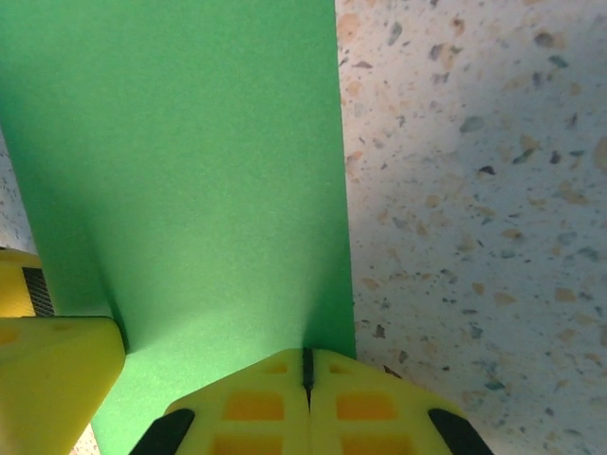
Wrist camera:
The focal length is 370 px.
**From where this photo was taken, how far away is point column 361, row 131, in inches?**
2.8 inches

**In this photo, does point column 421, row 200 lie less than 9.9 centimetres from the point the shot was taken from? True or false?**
True

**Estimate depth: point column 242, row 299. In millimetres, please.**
95 millimetres

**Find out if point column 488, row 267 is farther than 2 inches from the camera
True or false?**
True

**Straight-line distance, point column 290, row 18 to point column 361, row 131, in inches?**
1.0 inches

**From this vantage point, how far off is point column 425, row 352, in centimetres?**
7.8 centimetres

